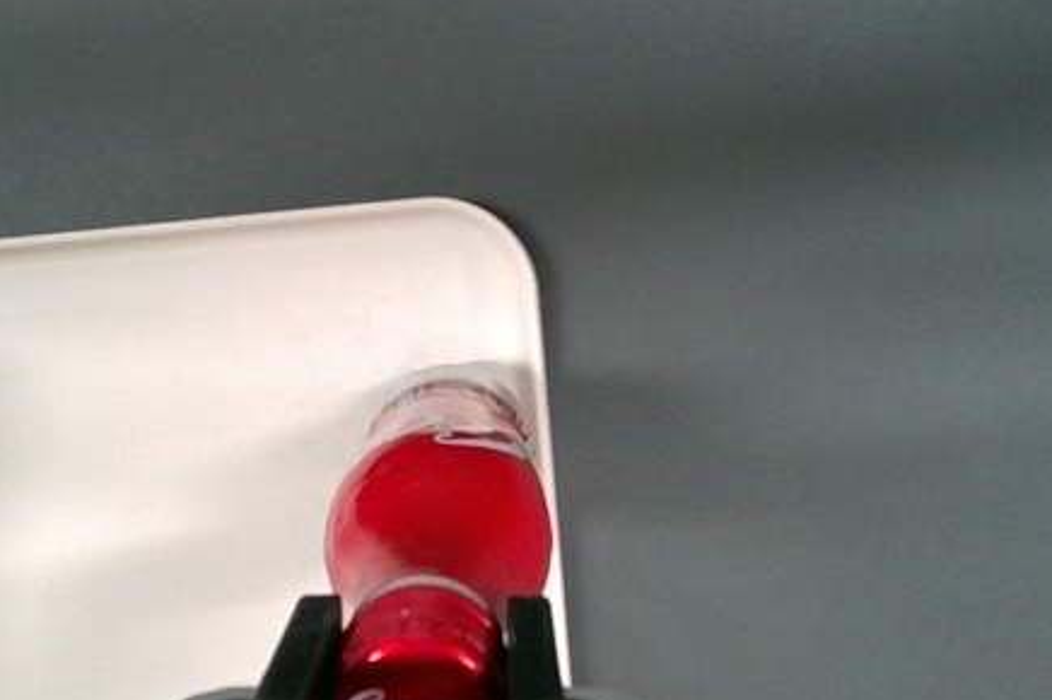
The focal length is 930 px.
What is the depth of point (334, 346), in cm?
33.3
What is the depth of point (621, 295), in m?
0.332
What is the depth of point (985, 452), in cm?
33.8
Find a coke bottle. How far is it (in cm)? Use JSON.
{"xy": [440, 515], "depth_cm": 18.1}
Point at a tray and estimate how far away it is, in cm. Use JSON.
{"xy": [90, 435], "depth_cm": 33.5}
